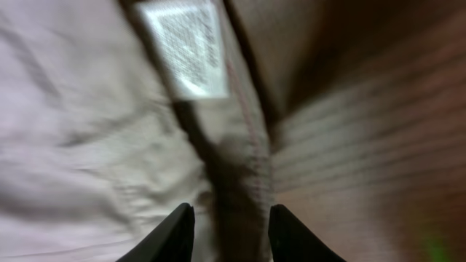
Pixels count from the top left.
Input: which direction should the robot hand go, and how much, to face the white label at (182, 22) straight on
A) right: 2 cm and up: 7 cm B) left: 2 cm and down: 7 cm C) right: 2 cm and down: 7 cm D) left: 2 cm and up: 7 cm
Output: D
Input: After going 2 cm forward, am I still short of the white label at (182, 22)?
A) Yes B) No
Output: A
